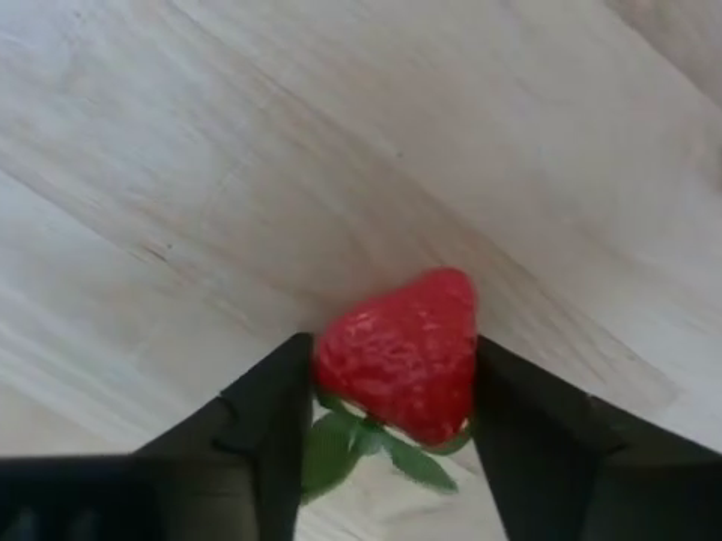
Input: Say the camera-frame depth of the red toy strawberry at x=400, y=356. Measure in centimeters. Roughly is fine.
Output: I'd estimate 8 cm.
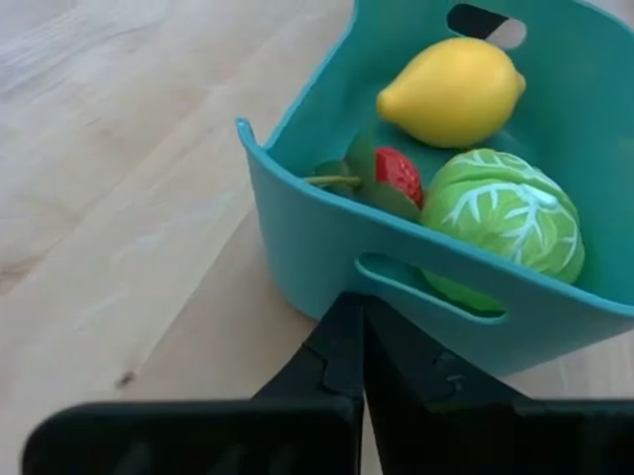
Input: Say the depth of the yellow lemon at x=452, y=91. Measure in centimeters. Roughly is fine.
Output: I'd estimate 16 cm.
